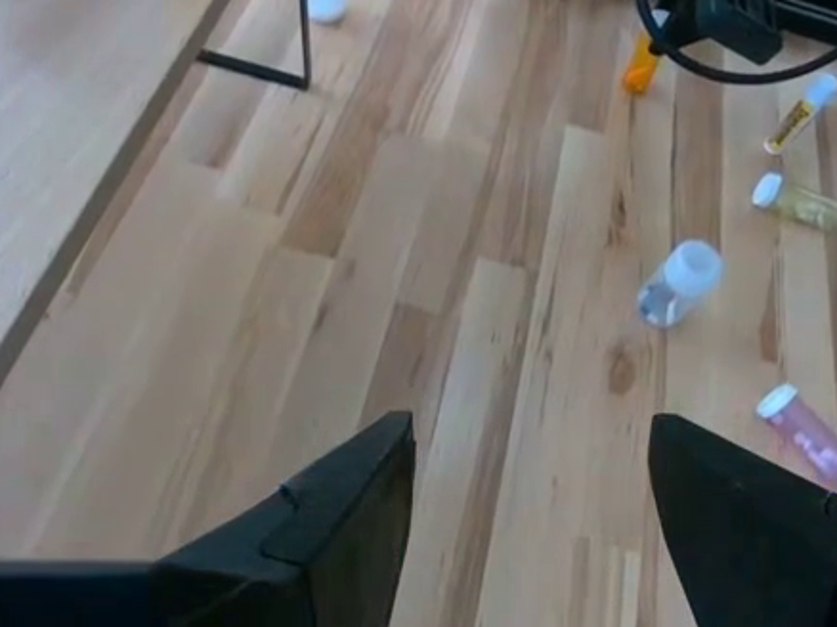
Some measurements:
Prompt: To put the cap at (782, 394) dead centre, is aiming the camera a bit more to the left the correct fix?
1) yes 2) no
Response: 2)

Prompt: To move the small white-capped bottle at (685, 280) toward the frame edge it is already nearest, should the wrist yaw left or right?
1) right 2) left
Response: 2)

